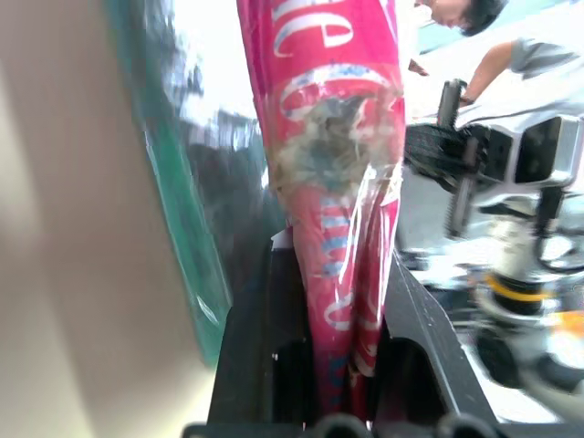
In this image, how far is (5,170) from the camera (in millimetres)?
100

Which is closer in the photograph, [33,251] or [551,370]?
[33,251]

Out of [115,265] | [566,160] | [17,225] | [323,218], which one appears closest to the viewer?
[323,218]

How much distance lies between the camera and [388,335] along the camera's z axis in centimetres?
5.8

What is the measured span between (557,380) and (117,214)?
42.3 centimetres

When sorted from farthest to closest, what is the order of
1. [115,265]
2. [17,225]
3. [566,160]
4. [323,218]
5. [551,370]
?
[551,370] → [566,160] → [115,265] → [17,225] → [323,218]

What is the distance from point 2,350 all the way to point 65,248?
32 millimetres

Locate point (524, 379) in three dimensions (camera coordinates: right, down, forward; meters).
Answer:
(0.242, 0.166, 0.370)

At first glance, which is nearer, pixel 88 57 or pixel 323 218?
pixel 323 218

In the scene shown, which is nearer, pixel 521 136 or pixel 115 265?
pixel 115 265

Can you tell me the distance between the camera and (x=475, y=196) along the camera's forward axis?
270 mm

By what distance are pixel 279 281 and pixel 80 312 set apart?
3.07 inches

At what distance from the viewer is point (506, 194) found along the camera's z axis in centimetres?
27.0

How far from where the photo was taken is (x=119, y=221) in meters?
0.127

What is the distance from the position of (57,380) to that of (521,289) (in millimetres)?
395

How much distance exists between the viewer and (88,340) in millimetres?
111

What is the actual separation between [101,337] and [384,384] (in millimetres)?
93

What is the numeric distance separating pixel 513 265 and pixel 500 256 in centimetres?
1.4

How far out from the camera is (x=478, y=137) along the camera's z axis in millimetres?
240

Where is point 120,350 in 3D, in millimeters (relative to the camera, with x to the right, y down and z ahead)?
(-57, 44, 119)

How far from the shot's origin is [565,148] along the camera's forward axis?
0.225 meters

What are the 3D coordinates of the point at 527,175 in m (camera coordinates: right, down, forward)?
(0.160, -0.030, 0.241)

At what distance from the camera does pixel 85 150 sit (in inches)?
4.83
